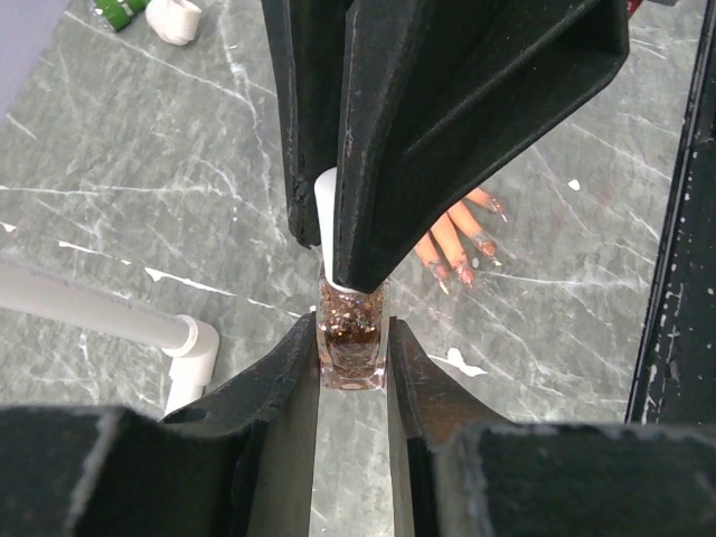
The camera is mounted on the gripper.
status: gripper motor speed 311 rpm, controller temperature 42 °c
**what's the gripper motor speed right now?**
the gripper motor speed is 311 rpm.

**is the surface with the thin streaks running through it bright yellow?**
no, it's grey with white streaks

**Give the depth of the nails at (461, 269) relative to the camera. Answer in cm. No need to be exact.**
38

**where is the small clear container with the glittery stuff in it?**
it's between the gripper's two jaws at the bottom, just under the white piece.

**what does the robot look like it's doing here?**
it seems to be holding a small glittery bottle while another black gripper grabs its white top, maybe to open or close it.

